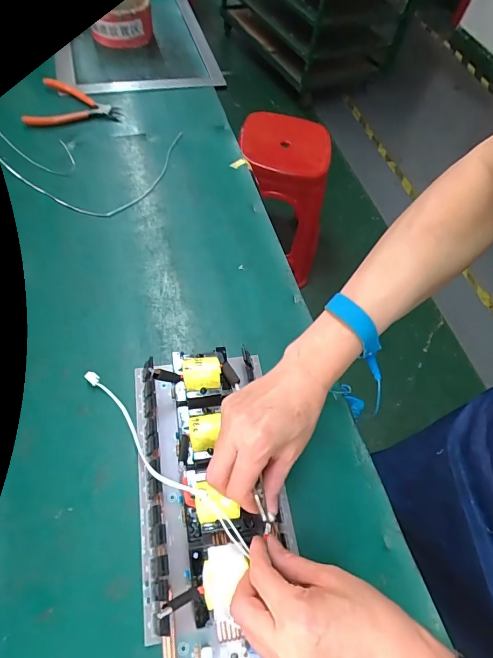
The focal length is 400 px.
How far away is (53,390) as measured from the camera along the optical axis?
1.357 ft

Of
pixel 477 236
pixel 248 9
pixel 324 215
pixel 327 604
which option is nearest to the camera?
pixel 327 604

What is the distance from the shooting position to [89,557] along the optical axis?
13.86 inches

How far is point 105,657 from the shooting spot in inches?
12.62

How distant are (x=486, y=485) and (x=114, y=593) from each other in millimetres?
399

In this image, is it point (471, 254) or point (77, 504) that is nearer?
point (471, 254)

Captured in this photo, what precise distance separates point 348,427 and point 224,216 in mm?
339

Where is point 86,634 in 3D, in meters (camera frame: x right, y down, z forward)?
(-0.132, 0.252, 0.327)

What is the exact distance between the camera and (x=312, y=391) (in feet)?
1.060

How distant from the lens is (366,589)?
0.884 ft

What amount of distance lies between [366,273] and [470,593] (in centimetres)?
39.4

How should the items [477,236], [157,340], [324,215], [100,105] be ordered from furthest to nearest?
[324,215] → [100,105] → [157,340] → [477,236]

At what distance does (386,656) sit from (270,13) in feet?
8.853

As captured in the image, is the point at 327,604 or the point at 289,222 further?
the point at 289,222

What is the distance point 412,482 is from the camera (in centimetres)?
56.0

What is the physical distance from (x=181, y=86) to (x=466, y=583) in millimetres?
882

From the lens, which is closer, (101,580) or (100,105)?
(101,580)

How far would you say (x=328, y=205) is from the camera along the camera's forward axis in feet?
5.587

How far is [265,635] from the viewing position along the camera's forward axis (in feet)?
0.826

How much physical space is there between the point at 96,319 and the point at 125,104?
429 millimetres

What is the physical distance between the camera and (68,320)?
462 millimetres

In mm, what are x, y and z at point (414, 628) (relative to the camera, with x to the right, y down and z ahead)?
(106, 189, 251)

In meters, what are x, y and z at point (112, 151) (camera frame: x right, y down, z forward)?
(-0.212, -0.281, 0.626)
